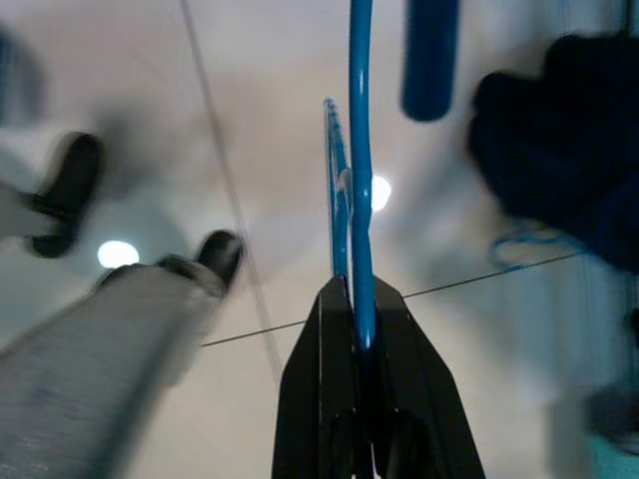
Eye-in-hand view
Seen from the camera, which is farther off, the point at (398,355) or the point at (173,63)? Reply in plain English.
Between the point at (398,355) and the point at (173,63), the greater distance from the camera belongs to the point at (173,63).

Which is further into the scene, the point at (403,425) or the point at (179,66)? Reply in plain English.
Of the point at (403,425) and the point at (179,66), the more remote from the camera is the point at (179,66).

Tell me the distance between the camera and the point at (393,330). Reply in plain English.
From where the picture was taken, the point at (393,330) is about 7.7 centimetres away.

